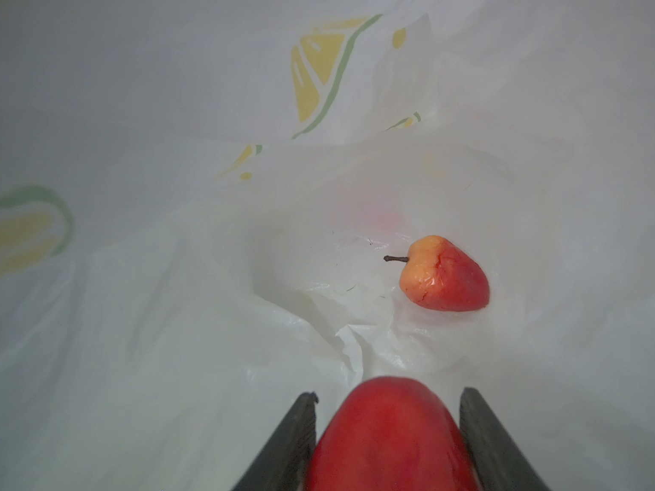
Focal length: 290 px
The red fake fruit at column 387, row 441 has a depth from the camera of 7 cm.
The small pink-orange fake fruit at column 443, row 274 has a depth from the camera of 22 cm.
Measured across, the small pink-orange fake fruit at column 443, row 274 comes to 6 cm.
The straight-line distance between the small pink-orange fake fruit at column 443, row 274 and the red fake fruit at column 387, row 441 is 16 cm.
